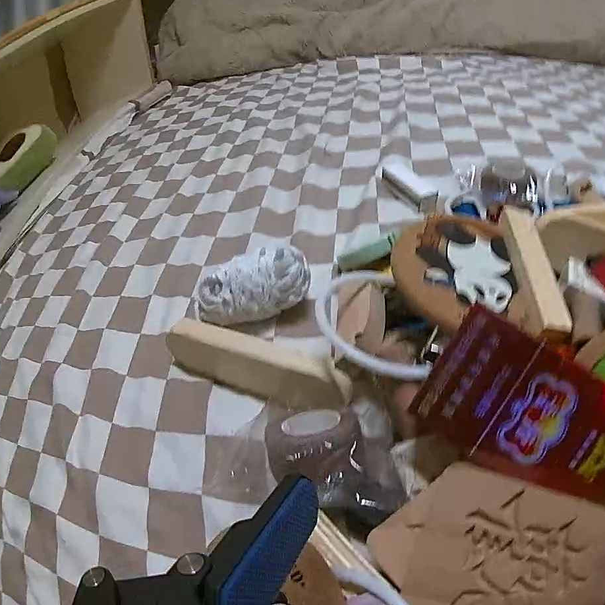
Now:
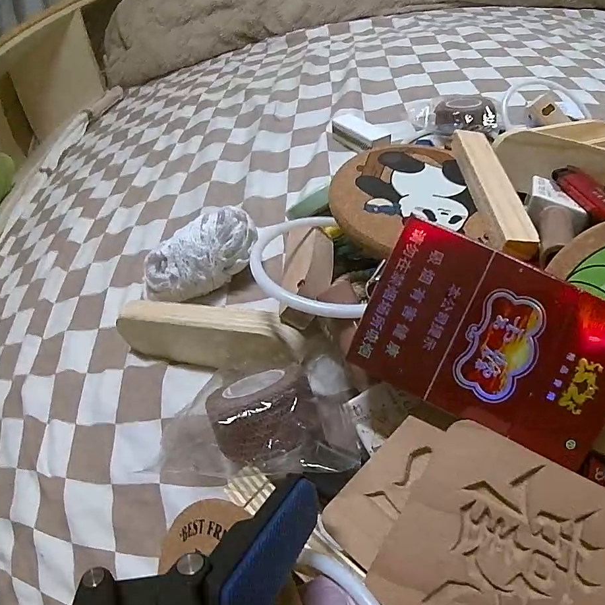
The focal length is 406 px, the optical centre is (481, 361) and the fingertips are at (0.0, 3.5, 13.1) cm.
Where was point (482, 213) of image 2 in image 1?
[523, 292]
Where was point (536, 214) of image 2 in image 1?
[569, 299]
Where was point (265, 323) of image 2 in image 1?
[321, 366]
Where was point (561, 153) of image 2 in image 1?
[594, 237]
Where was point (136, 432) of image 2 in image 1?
[178, 443]
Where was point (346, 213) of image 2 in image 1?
[406, 281]
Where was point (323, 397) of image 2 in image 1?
[371, 439]
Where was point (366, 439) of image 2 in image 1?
[408, 480]
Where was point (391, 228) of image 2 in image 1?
[446, 301]
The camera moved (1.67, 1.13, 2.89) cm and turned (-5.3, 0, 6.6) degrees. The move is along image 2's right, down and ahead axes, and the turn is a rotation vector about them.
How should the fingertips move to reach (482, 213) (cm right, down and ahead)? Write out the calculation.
Same point in image 1: (523, 292)
Lens distortion: too large to triangulate
Estimated depth ≈ 17.6 cm
Right of the camera ≈ 0.0 cm
Down from the camera ≈ -6.7 cm
Offset = (right, down, depth) - fingertips = (0.0, -6.7, 17.6) - (0.0, 3.5, 13.1) = (0.0, -10.2, 4.5) cm
Would closing now pinch that exact spot? no
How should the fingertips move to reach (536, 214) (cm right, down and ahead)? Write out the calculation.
Same point in image 1: (569, 299)
Lens distortion: too large to triangulate
Estimated depth ≈ 18.6 cm
Right of the camera ≈ 2.6 cm
Down from the camera ≈ -7.1 cm
Offset = (right, down, depth) - fingertips = (2.6, -7.1, 18.6) - (0.0, 3.5, 13.1) = (2.6, -10.6, 5.5) cm
Would closing now pinch that exact spot? no
